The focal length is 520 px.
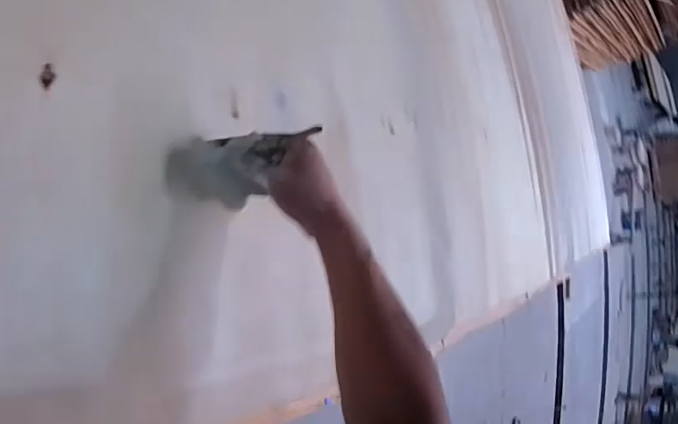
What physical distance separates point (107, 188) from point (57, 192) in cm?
5.4

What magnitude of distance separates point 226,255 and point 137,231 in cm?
11.3

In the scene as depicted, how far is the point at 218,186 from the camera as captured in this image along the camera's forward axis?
0.567 m

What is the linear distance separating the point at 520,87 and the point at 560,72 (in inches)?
18.57

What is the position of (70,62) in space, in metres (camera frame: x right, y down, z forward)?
(-0.277, -0.157, 0.474)

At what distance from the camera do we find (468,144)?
1.071 m

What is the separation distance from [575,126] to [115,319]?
174.4 cm

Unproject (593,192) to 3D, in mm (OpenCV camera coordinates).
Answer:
(994, -54, 1830)

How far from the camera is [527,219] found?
4.124ft

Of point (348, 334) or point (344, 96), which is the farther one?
point (344, 96)

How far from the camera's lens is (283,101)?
69.7 centimetres

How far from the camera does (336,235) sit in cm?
50.6

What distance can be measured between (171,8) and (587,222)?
164.0 cm

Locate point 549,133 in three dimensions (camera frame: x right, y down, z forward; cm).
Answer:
(65.7, -22.2, 149.3)

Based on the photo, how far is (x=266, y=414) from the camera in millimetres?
635

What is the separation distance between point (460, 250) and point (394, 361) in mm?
597

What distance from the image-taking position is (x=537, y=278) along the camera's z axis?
129.3cm

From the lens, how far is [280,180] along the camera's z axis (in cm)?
51.7

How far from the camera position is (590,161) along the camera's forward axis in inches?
72.78
